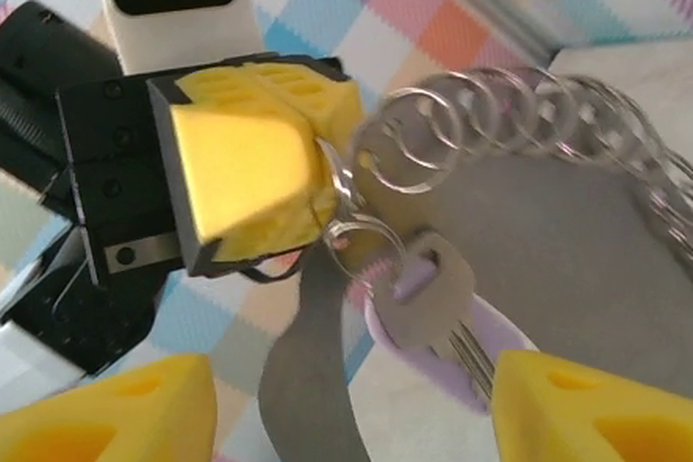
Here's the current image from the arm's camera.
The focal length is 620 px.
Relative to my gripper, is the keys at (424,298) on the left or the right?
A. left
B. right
B. right
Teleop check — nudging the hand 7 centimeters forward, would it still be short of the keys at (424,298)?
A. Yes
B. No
B. No
